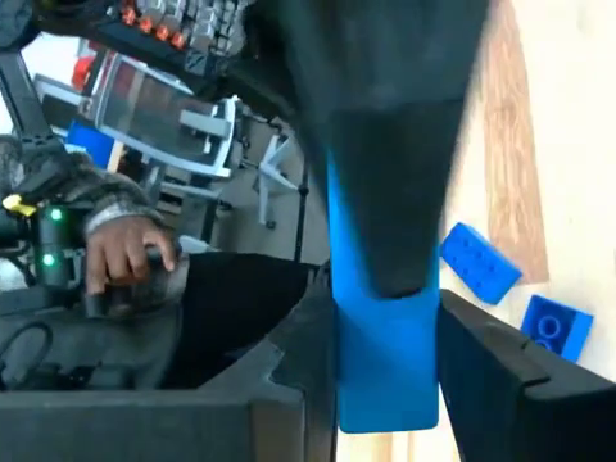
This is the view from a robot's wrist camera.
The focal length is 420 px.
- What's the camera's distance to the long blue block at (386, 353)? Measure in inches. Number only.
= 3.8
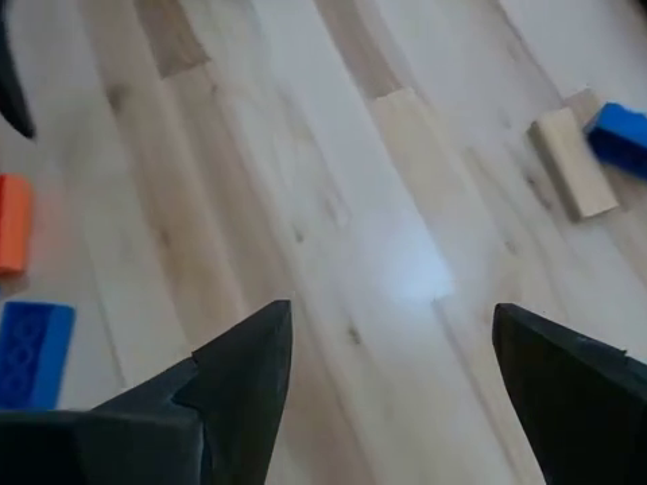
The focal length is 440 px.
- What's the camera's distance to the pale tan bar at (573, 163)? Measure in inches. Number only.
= 10.8
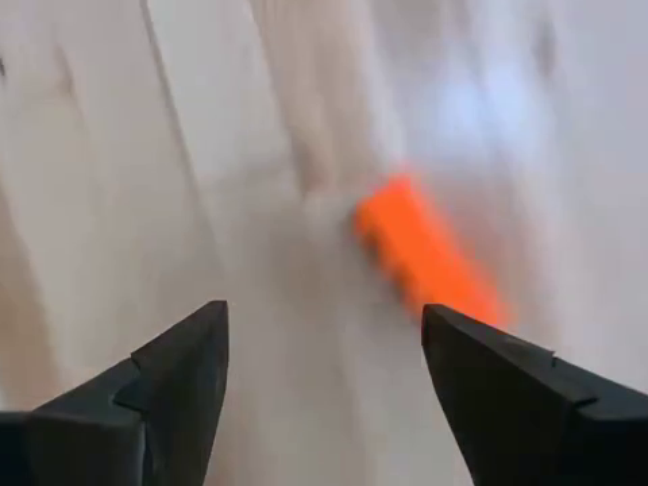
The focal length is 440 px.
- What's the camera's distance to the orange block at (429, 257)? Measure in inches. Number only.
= 7.0
